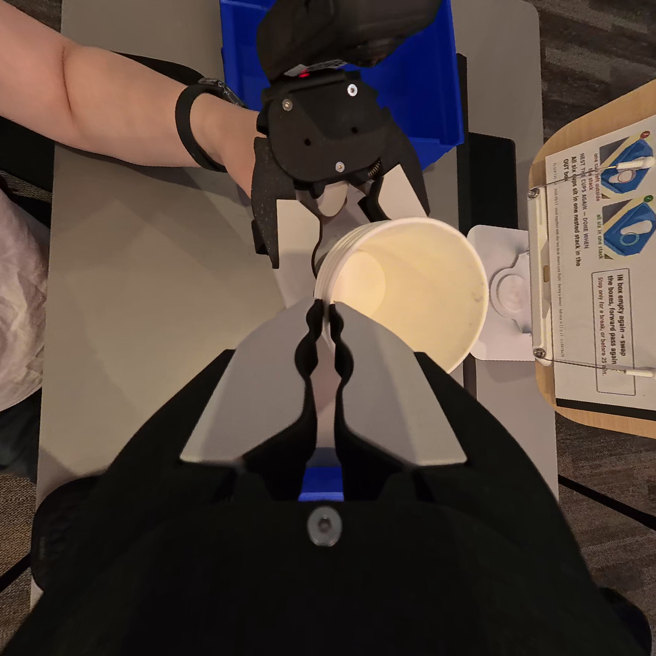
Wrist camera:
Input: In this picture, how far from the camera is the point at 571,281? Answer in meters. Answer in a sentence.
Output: The point at 571,281 sits 0.320 meters from the camera.
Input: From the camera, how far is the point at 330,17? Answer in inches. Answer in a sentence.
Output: The point at 330,17 sits 3.7 inches from the camera.
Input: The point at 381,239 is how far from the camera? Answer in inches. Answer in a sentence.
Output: In this image, the depth of the point at 381,239 is roughly 6.5 inches.
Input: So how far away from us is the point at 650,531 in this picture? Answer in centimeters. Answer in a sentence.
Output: The distance from the camera to the point at 650,531 is 144.9 centimeters.
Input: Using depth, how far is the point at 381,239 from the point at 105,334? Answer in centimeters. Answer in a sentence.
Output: Measured in 3D, the distance from the point at 381,239 to the point at 105,334 is 37.4 centimeters.
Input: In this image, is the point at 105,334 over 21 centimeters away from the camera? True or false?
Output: True
